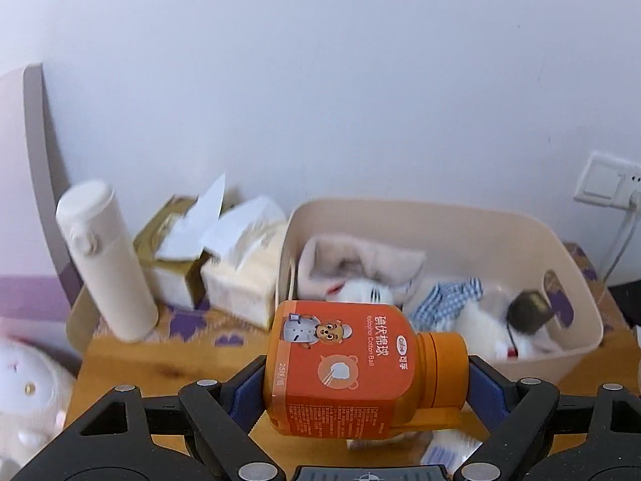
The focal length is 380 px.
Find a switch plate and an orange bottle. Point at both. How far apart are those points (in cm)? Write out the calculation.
Switch plate: pixel (608, 178), depth ≈ 52.7 cm
Orange bottle: pixel (347, 370), depth ≈ 11.7 cm
Difference across the image ≈ 44.0 cm
Depth difference = 52.7 - 11.7 = 41.0 cm
Straight-line distance = sqrt(difference across the image^2 + depth difference^2) = sqrt(44.0^2 + 41.0^2) = 60.1 cm
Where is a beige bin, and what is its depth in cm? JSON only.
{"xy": [510, 249], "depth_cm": 45.3}
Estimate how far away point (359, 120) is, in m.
0.434
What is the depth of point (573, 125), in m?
0.466
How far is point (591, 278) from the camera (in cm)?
55.9
